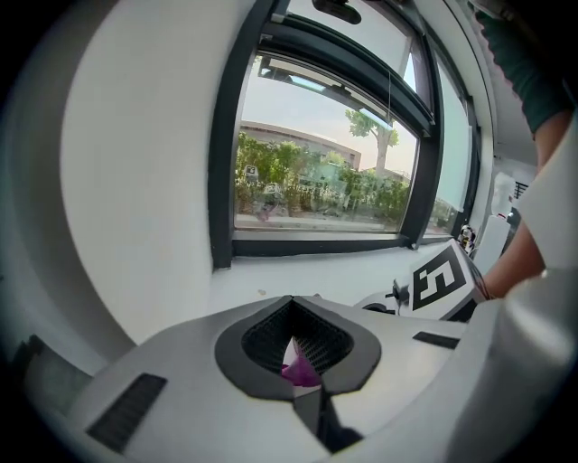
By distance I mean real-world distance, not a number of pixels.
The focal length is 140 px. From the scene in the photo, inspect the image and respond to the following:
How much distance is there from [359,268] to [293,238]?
0.234 metres

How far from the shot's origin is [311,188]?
45.4cm

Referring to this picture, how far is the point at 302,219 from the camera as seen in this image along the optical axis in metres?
0.482

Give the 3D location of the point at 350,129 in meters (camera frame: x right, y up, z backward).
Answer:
(0.221, 0.369, -0.409)

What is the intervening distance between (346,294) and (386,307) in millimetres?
165

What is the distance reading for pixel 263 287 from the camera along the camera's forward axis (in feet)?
0.919

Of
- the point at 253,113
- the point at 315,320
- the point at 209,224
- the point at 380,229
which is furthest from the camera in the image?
the point at 380,229

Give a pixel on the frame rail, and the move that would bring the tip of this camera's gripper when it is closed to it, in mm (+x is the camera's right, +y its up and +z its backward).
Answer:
[316,243], offset (74, 12, -309)

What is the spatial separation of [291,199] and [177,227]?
14.11 inches

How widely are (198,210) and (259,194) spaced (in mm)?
237

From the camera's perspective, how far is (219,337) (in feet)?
0.167

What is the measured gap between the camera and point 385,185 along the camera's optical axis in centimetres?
54.5

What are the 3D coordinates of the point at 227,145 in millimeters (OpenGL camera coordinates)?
(-115, 155, -212)

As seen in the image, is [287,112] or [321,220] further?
[321,220]

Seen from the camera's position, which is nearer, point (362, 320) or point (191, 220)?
point (362, 320)

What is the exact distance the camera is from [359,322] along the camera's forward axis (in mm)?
62

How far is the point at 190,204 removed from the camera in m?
0.162

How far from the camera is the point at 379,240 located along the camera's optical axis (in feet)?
1.698
